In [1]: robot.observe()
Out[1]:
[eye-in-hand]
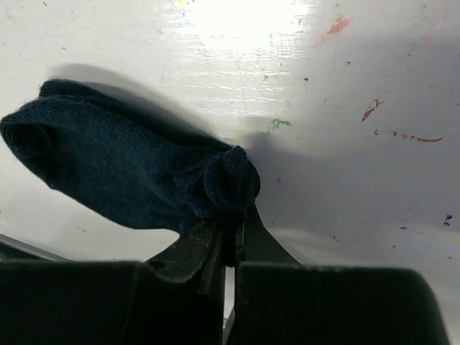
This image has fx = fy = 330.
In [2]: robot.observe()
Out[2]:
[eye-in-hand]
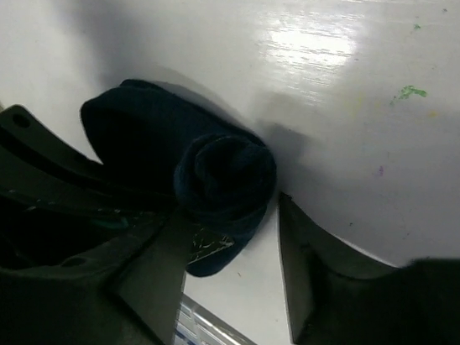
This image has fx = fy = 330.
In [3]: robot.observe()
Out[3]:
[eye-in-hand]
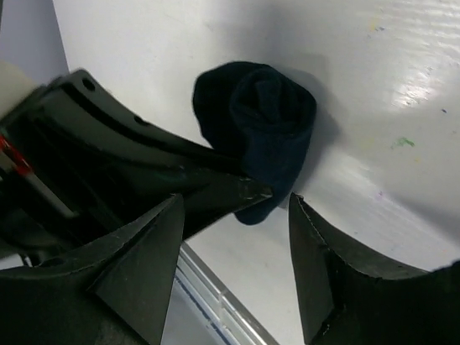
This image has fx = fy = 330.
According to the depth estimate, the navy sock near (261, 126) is 162 millimetres from the camera.
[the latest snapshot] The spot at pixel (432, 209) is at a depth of 136 millimetres.
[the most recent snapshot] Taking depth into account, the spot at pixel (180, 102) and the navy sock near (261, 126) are 143 millimetres apart.
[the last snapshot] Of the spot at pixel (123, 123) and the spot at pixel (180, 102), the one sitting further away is the spot at pixel (180, 102).
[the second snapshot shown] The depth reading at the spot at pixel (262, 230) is 172 millimetres.
